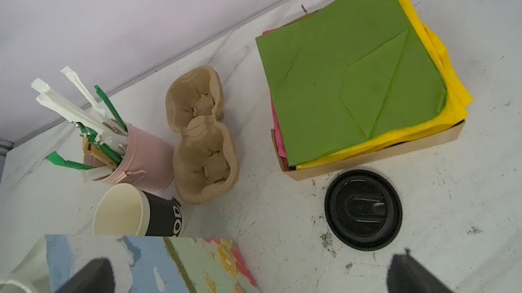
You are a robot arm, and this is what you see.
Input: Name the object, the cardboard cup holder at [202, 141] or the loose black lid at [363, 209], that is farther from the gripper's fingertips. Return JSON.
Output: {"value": "cardboard cup holder"}
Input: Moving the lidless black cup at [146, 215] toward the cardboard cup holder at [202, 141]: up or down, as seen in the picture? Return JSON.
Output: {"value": "up"}
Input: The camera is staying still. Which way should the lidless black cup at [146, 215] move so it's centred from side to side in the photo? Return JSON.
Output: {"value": "right"}
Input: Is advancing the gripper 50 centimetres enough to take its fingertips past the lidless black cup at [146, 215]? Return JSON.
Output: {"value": true}
